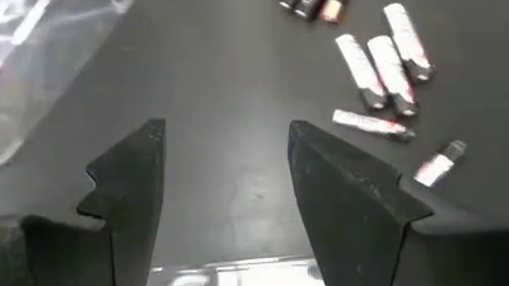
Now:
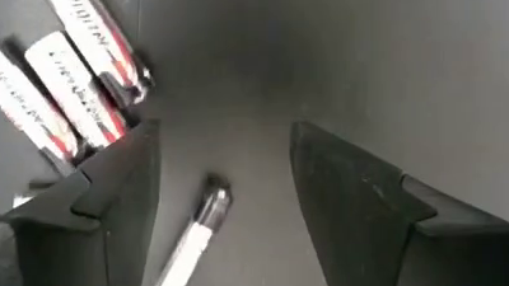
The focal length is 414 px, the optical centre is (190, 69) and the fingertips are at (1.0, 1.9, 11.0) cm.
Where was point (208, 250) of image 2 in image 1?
[448, 173]
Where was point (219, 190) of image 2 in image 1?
[458, 140]
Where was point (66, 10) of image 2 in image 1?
[397, 26]
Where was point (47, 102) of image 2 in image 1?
[372, 67]
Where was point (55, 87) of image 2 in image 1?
[379, 61]
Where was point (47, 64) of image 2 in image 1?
[378, 49]
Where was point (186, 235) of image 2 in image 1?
[434, 159]
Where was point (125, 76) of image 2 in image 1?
[423, 63]
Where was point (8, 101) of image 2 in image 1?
[353, 60]
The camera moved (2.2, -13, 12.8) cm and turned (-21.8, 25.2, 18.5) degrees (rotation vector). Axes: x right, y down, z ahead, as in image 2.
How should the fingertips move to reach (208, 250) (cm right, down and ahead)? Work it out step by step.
In image 1: (448, 173)
Lens distortion: small
Without the rotation = (448, 173) rotated by (21.8, -25.2, -18.5) degrees = (233, -38)
Parallax in y = -38 - 250 = -288 px
Pixels from centre = -38 - 69 = -107 px
Depth = (focal length * move down - pixels from centre * move ahead) / parallax = (414 * (-13) - (-107) * 12.8) / (-288) = (-5382 - (-1369.6)) / (-288) = -4012.4 / (-288) = 13.9 cm
Right of the camera = (x - centre x) * depth / focal length = (208 - 190) * 13.9 / 414 = 0.6 cm
Down from the camera = (y - centre y) * depth / focal length = (250 - 69) * 13.9 / 414 = 6.1 cm
Offset = (right, down, depth) - fingertips = (0.6, 6.1, 13.9) - (1.0, 1.9, 11.0) = (-0.4, 4.2, 2.9) cm
Between the fingers? no
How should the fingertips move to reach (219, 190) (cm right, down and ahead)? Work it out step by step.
In image 1: (458, 140)
Lens distortion: small
Without the rotation = (458, 140) rotated by (21.8, -25.2, -18.5) degrees = (235, -70)
Parallax in y = -70 - 190 = -260 px
Pixels from centre = -70 - 69 = -139 px
Depth = (focal length * move down - pixels from centre * move ahead) / parallax = (414 * (-13) - (-139) * 12.8) / (-260) = (-5382 - (-1779.2)) / (-260) = -3602.8 / (-260) = 13.9 cm
Right of the camera = (x - centre x) * depth / focal length = (219 - 190) * 13.9 / 414 = 1.0 cm
Down from the camera = (y - centre y) * depth / focal length = (190 - 69) * 13.9 / 414 = 4.1 cm
Offset = (right, down, depth) - fingertips = (1.0, 4.1, 13.9) - (1.0, 1.9, 11.0) = (0.0, 2.2, 2.9) cm
Between the fingers? no
